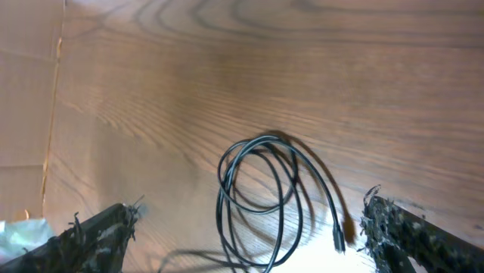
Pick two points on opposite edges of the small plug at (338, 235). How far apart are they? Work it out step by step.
Real size ≈ 3.0 cm
Endpoints: (337, 224), (340, 252)
Size in pixels = √((340 - 337)² + (252 - 224)²) = 28 px
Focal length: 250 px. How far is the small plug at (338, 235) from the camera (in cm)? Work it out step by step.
Distance from the camera = focal length · real size / size in pixels = 250 · 3.0 / 28 = 26.8 cm
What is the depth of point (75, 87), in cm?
75.5
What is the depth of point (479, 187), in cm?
19.4
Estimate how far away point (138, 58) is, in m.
0.522
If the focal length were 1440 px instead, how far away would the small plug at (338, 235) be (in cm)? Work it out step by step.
Distance from the camera = focal length · real size / size in pixels = 1440 · 3.0 / 28 = 154.3 cm
